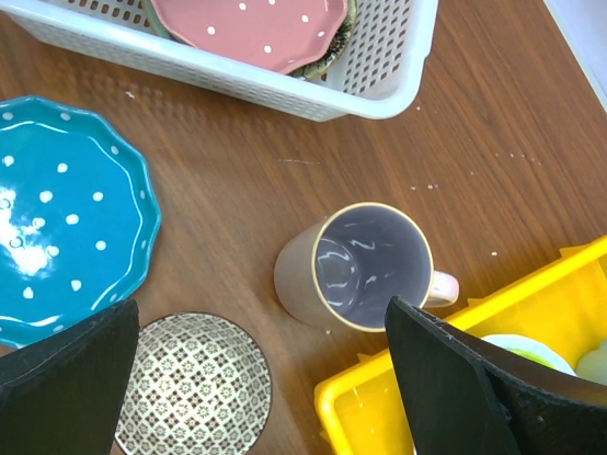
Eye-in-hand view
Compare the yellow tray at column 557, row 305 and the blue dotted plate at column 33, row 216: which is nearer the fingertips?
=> blue dotted plate
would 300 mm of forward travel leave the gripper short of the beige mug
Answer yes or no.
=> no
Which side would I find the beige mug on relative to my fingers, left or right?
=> right
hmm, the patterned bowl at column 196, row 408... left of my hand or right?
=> left
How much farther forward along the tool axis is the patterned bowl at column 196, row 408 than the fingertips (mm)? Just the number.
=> 31
